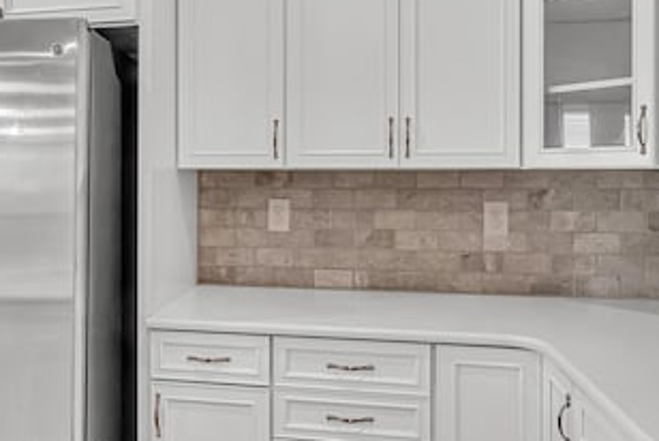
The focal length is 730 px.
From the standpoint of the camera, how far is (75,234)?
1.97 meters

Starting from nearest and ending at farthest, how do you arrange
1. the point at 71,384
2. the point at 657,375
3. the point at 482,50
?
the point at 657,375 → the point at 71,384 → the point at 482,50

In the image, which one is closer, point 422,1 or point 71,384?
point 71,384

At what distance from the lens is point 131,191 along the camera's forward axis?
2439 mm

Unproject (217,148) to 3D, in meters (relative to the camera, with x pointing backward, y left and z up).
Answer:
(-2.48, 0.39, 0.25)

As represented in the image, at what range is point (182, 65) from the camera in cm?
246

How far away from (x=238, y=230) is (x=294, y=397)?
854 millimetres

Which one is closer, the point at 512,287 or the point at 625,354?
the point at 625,354

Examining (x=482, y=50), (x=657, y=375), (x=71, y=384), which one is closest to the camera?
(x=657, y=375)

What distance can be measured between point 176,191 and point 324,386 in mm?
854

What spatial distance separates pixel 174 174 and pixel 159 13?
552 millimetres

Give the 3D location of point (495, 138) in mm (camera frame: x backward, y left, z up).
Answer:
(-2422, -517, 266)

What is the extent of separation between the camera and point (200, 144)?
2476mm

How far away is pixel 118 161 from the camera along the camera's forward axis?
2.29 metres

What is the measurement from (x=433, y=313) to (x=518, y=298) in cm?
45

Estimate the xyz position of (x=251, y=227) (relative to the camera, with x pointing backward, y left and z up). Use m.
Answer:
(-2.83, 0.31, -0.03)

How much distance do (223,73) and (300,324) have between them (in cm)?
90

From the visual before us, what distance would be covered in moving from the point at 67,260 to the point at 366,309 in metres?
0.97

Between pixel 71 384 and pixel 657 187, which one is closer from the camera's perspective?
pixel 71 384

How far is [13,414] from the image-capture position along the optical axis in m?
2.00

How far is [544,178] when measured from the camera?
8.91ft

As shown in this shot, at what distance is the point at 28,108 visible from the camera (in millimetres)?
1949

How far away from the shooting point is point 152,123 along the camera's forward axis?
2.23 m
